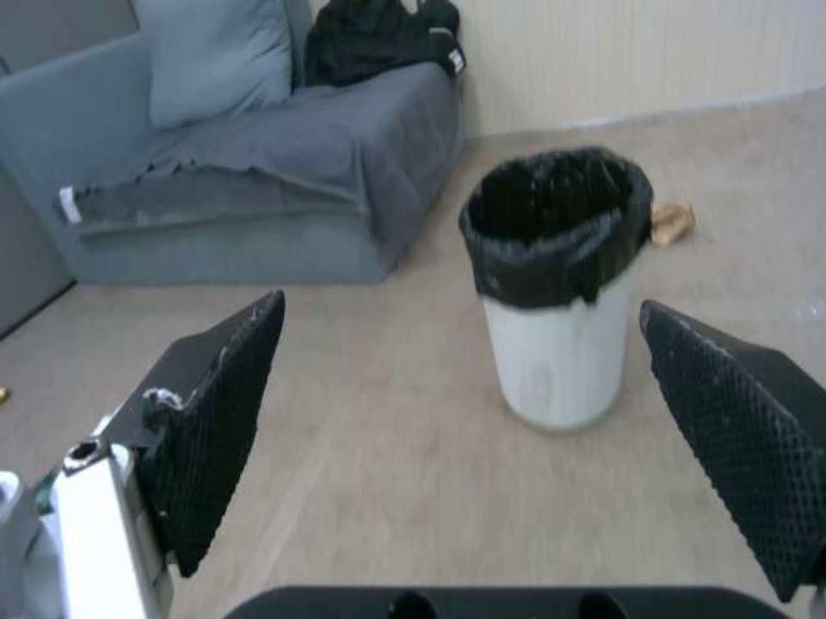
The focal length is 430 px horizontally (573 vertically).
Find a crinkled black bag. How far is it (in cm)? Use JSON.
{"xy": [555, 222], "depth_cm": 69.9}
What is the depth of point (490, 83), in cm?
149.0
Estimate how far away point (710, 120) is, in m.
1.234
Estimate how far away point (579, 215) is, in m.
0.673
